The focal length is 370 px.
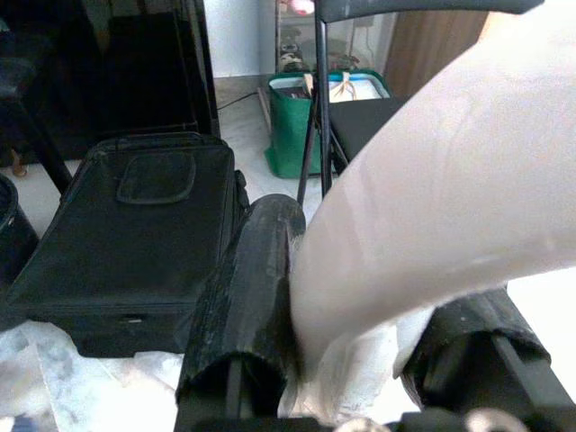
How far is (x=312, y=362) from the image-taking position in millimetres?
65

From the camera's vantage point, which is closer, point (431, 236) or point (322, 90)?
point (431, 236)

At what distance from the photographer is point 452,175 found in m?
0.060

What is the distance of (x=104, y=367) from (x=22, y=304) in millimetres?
269

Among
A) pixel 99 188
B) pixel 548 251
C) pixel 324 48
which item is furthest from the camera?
pixel 99 188

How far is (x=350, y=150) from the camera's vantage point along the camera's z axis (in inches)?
25.92

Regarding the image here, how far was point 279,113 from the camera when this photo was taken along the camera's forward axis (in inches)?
41.00

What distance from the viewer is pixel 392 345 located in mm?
65

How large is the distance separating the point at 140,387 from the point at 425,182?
867mm

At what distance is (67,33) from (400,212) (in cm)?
108.0

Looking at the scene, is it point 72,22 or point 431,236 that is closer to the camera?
point 431,236

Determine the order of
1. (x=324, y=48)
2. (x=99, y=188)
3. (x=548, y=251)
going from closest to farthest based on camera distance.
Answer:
(x=548, y=251) < (x=324, y=48) < (x=99, y=188)

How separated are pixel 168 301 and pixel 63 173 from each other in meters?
0.476

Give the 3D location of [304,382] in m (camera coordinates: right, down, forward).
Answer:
(0.003, 0.032, 0.067)

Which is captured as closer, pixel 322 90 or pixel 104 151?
pixel 322 90

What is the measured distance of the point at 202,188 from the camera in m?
0.820

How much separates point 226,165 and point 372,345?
83.3cm

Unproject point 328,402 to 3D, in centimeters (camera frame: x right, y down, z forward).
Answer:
(0.7, 3.6, 7.0)

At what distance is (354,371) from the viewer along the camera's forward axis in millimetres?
64

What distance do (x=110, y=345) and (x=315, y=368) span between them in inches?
32.83

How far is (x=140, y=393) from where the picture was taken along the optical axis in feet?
2.496

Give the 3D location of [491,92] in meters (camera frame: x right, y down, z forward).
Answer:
(0.034, -0.020, 0.061)

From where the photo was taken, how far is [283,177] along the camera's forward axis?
1197 mm
